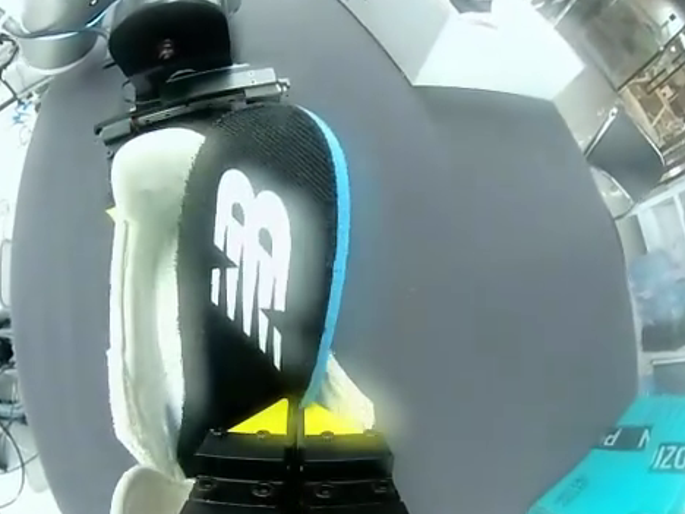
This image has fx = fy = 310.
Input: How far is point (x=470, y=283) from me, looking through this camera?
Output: ~23 centimetres
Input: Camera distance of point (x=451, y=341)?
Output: ~21 centimetres
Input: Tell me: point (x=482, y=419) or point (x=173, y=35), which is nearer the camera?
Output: Point (x=173, y=35)
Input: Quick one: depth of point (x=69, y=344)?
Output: ~15 centimetres
